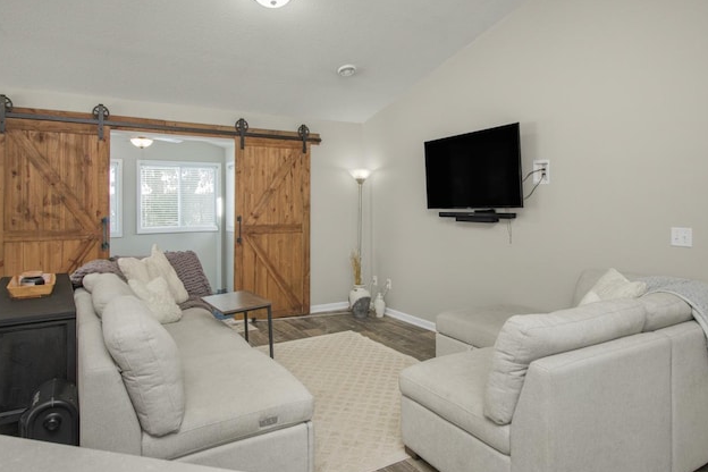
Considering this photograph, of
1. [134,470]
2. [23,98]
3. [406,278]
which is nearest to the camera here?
[134,470]

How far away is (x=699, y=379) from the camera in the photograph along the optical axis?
83.9 inches

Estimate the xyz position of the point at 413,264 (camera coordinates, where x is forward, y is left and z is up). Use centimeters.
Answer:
(514, -67, -33)

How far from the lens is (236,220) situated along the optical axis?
5249 mm

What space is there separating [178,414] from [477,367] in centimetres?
144

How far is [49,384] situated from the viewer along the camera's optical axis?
1.24 metres

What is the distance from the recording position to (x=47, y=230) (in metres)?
4.31

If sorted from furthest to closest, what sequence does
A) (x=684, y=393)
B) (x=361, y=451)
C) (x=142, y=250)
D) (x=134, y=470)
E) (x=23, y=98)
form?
(x=142, y=250)
(x=23, y=98)
(x=361, y=451)
(x=684, y=393)
(x=134, y=470)

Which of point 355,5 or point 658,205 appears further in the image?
point 355,5

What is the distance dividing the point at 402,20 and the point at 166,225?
16.3ft

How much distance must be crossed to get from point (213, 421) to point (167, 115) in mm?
3829

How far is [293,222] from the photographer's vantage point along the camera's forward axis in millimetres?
5572

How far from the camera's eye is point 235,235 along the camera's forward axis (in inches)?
207

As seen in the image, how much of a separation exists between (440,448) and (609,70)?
8.97ft

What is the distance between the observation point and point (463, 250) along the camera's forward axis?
4.44 m

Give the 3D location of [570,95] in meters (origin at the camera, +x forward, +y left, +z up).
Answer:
(3.41, -1.62, 1.05)

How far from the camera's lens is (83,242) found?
4.47m

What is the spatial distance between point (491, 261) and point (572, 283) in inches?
31.9

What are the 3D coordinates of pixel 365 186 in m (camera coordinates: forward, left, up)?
(5.91, -0.15, 0.64)

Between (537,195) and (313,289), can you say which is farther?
(313,289)

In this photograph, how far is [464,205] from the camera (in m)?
4.16

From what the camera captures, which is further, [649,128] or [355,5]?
[355,5]

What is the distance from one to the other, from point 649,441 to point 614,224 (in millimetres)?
1665
